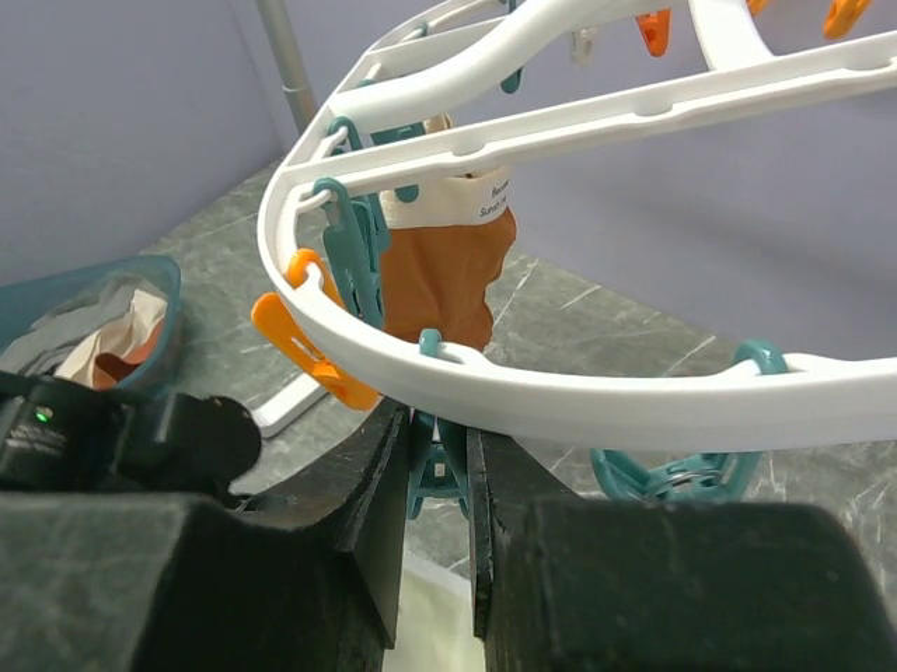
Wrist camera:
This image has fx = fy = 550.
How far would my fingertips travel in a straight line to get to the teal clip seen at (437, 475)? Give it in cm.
About 2.1 centimetres from the teal clip seen at (437, 475).
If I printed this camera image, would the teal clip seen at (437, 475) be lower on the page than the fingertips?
Yes.
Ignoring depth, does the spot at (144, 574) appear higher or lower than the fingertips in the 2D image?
In the 2D image, the spot at (144, 574) appears lower than the fingertips.
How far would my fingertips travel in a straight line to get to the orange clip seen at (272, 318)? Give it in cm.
About 5.7 centimetres from the orange clip seen at (272, 318).
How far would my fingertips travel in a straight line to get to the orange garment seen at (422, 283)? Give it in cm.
About 11.9 centimetres from the orange garment seen at (422, 283).
